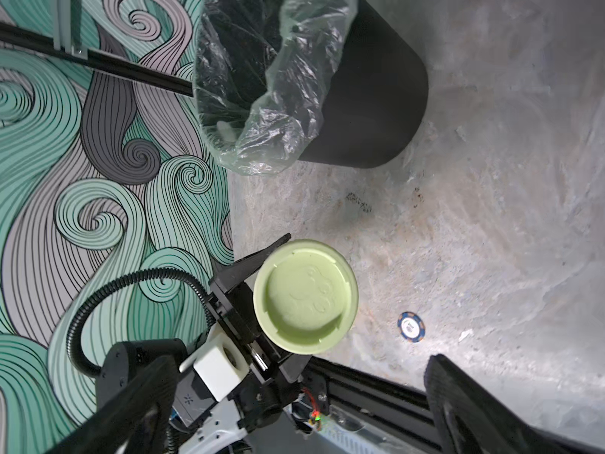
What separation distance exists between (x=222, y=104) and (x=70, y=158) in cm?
53.7

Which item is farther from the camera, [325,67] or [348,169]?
[348,169]

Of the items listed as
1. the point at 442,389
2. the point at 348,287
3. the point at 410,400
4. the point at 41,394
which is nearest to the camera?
the point at 442,389

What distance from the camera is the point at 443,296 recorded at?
350 mm

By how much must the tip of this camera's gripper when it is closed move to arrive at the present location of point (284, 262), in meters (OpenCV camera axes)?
(-0.011, -0.025, 0.096)

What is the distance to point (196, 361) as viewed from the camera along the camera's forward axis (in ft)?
0.57

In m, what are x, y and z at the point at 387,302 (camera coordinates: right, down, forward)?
(0.134, 0.110, 0.407)

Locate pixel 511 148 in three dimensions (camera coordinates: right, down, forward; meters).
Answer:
(0.237, -0.084, 0.297)

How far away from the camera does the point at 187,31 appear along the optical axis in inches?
24.95

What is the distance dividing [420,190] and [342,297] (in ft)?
0.81

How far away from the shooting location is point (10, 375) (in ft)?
1.67

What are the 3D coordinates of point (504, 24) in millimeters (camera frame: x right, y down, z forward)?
(234, -220, 300)

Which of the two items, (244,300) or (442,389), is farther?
(244,300)

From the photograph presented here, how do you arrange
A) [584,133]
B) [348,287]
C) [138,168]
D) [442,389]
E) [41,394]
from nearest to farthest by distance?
[442,389], [348,287], [584,133], [41,394], [138,168]

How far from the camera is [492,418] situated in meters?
0.07

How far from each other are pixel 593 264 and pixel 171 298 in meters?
0.82

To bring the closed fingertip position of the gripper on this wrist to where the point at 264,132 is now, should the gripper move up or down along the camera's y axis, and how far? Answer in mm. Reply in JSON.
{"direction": "up", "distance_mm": 123}

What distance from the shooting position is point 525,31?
28.6 centimetres

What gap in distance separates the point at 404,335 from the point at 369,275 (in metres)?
0.10

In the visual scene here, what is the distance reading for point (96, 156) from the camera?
0.64 metres

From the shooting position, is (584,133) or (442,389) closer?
(442,389)

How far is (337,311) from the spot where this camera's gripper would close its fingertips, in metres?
0.10

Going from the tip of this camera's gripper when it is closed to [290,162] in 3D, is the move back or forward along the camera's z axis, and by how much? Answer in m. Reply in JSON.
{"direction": "forward", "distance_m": 0.134}

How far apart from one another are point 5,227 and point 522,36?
93.1 cm

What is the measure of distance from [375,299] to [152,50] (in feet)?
2.62

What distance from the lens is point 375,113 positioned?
0.29 m

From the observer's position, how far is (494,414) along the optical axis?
0.07 metres
